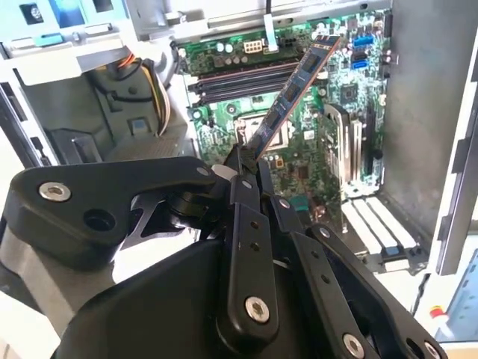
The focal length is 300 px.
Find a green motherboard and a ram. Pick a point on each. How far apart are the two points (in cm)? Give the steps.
Green motherboard: pixel (315, 118), depth ~ 37.8 cm
Ram: pixel (295, 85), depth ~ 14.8 cm
Gap across the image ~ 7.7 cm
Depth gap = 37.8 - 14.8 = 23.0 cm
Total distance = sqrt(gap across the image**2 + depth gap**2) = sqrt(7.7**2 + 23.0**2) = 24.3 cm
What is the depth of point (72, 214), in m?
0.066
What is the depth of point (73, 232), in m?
0.062
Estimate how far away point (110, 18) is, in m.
0.179
